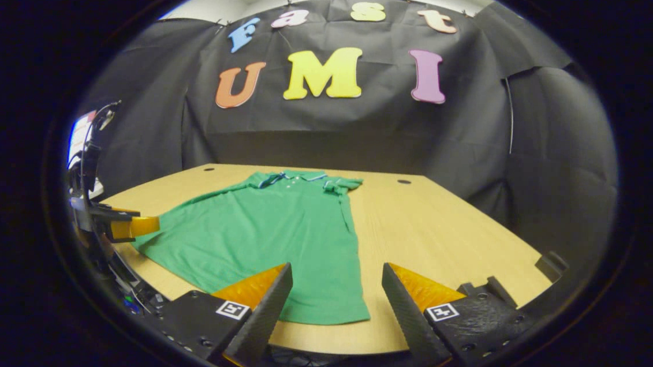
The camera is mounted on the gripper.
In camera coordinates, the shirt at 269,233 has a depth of 29.3 cm.
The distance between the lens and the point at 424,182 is 64.6 cm.
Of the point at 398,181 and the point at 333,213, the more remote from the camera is the point at 398,181.
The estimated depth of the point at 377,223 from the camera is 33.7 cm.
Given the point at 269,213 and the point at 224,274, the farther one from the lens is the point at 269,213.
